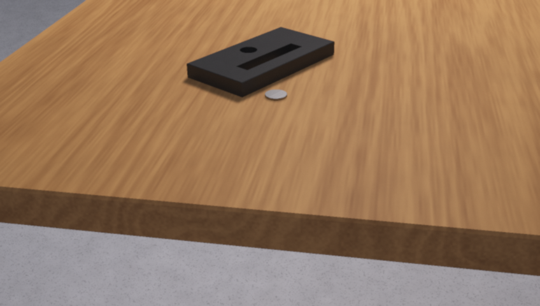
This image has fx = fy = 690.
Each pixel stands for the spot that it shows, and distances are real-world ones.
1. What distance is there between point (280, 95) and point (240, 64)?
Roughly 5.5 cm
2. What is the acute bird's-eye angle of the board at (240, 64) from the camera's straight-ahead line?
Roughly 41°
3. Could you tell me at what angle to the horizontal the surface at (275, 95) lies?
Roughly 2°
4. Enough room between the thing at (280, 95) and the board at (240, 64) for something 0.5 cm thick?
Yes
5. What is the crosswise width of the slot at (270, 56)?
Roughly 1.4 cm
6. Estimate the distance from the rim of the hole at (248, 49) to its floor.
Roughly 0.5 cm
